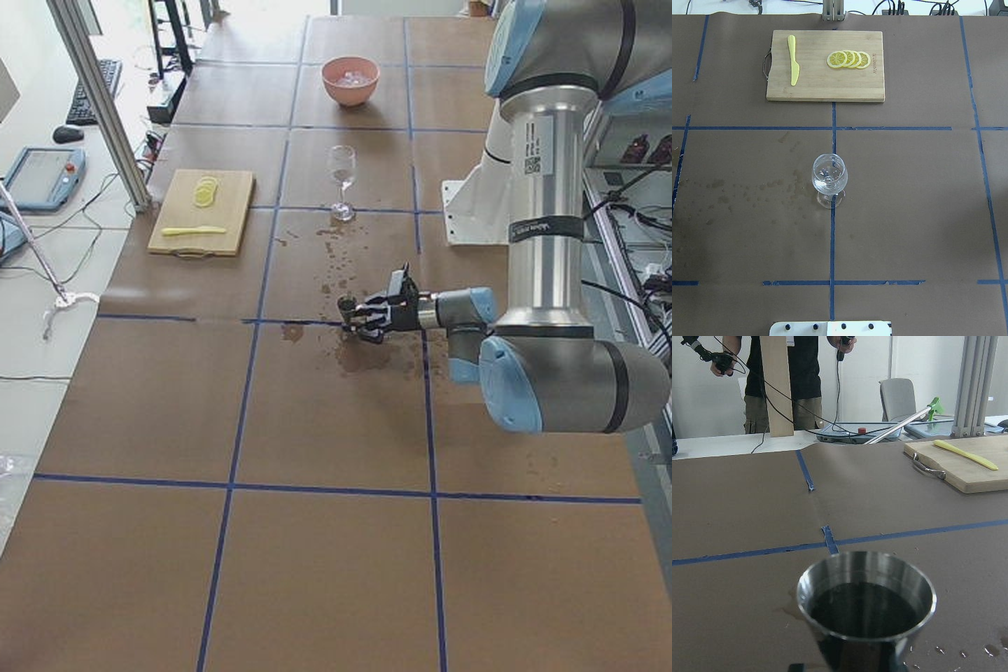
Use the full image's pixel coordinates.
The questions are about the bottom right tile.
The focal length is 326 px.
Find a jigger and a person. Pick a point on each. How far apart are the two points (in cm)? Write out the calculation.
Jigger: pixel (864, 594), depth: about 14.2 cm
Person: pixel (805, 376), depth: about 158.3 cm
Difference in the image plane: about 67.5 cm
Depth difference = 158.3 - 14.2 = 144.1 cm
Distance = sqrt(difference in the image plane^2 + depth difference^2) = sqrt(67.5^2 + 144.1^2) = 159.1 cm
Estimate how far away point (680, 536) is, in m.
0.392
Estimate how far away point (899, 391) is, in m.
2.108
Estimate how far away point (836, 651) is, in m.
0.116
